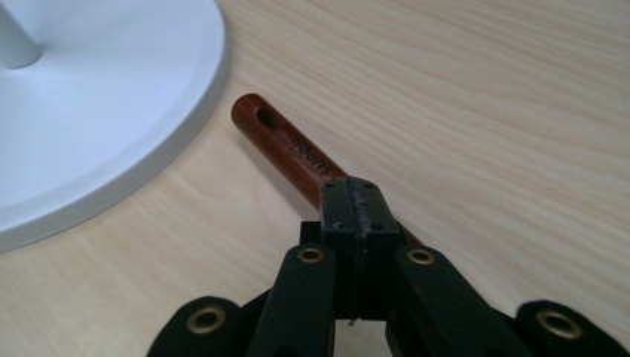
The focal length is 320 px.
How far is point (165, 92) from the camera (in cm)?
15.6
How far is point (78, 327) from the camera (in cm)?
11.3
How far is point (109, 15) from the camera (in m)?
0.19
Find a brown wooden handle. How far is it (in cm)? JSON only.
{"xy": [287, 149], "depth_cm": 11.6}
